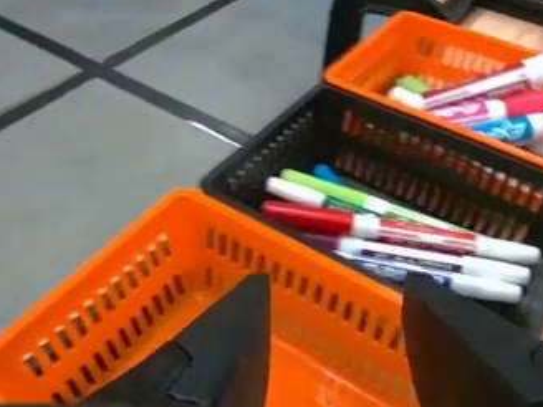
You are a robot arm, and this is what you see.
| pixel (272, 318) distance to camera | 243 mm |
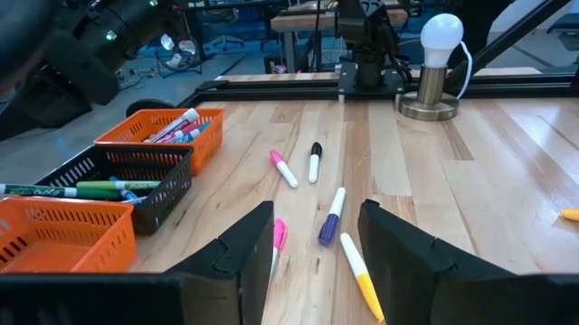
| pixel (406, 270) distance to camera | 71 mm |
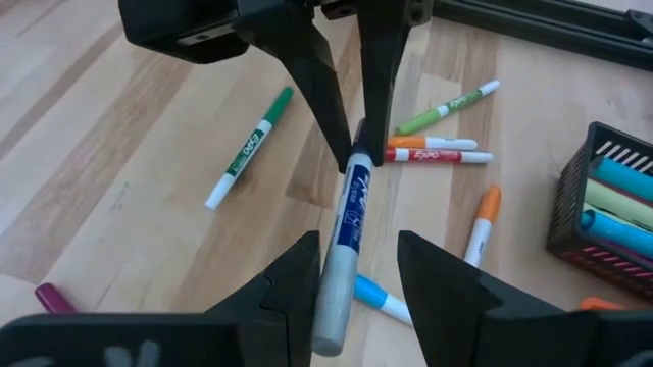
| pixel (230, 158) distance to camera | 277 mm |
